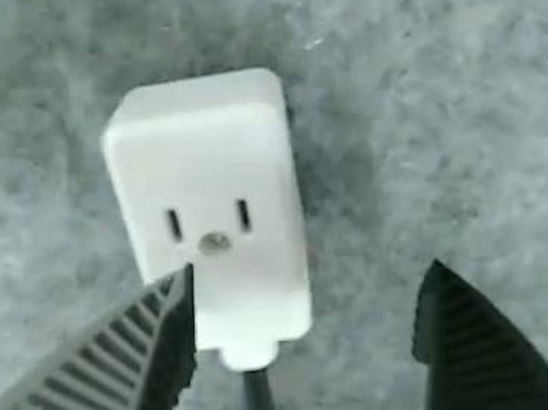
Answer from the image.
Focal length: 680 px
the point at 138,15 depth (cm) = 12.5
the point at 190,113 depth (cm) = 11.3
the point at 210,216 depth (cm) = 12.0
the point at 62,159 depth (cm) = 13.6
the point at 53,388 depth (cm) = 9.4
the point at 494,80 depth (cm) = 12.9
